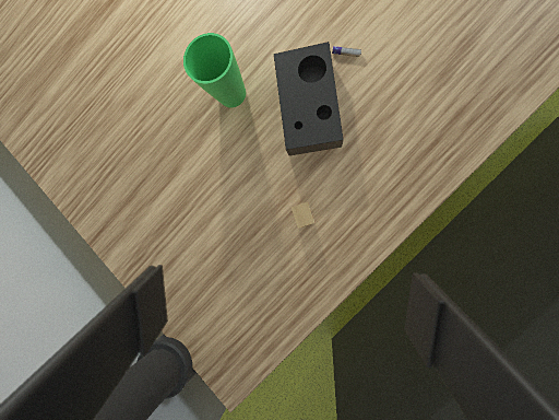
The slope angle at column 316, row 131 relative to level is 0 deg.
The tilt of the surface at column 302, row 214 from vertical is 90 deg.
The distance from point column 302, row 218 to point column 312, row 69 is 23.8 cm.
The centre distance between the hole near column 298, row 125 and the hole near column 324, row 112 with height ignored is 4.1 cm.
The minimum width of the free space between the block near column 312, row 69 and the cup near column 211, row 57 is 5.3 cm.
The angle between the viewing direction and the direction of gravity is 10 deg.
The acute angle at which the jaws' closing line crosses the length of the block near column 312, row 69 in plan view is 81 deg.
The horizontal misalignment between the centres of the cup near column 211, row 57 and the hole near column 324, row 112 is 16.4 cm.
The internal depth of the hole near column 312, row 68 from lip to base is 2.9 cm.
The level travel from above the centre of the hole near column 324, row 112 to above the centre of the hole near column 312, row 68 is 6.9 cm.
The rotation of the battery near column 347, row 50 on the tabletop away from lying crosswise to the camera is 13 deg.
